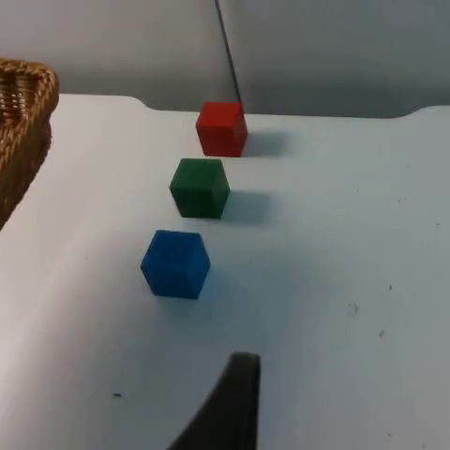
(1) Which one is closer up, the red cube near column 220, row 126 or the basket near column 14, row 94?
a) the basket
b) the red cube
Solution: a) the basket
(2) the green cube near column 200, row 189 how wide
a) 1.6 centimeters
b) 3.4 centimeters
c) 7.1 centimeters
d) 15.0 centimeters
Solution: c) 7.1 centimeters
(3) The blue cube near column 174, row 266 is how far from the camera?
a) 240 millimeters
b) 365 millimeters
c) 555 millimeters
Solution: c) 555 millimeters
